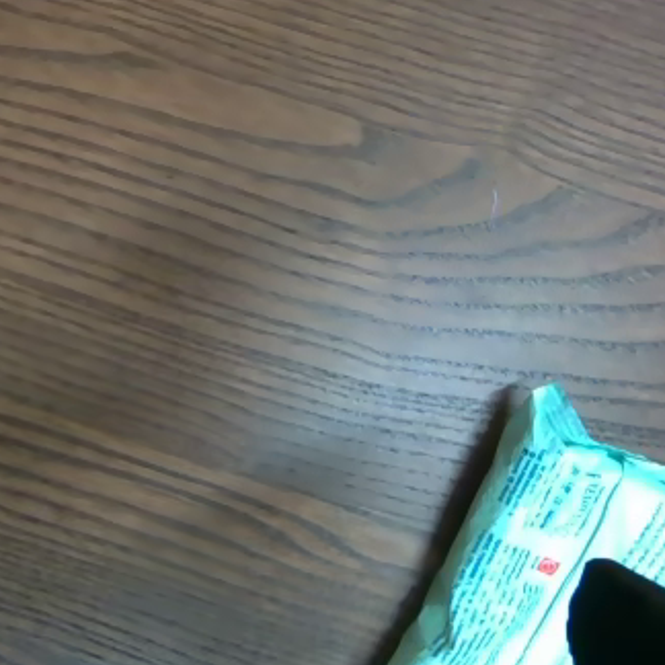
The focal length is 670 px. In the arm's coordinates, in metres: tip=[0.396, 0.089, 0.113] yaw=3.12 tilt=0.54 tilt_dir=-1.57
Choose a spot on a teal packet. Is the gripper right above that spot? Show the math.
Teal packet: at (579, 503)
Where the gripper would land: (248, 488)
Offset right in the picture ≈ 0.091 m
Offset up in the picture ≈ 0.000 m
Picture right, in the arm's axes = (cos(yaw), sin(yaw)) = (cos(3.12), sin(3.12)) = (-1.000, 0.022)
Picture up, in the arm's axes = (-sin(yaw), cos(yaw)) = (-0.022, -1.000)
Move = offset right × picture right + offset up × picture up = 0.091 × (-1.000, 0.022) + 0.000 × (-0.022, -1.000) = (-0.091, 0.002) m
Goal = tip + move = (0.396, 0.089) + (-0.091, 0.002) = (0.305, 0.091) m
Length of the move = √((-0.091)² + 0.002²) = 0.091 m
Lined up (within 0.02 m)? 0.091 ≥ 0.02, so no
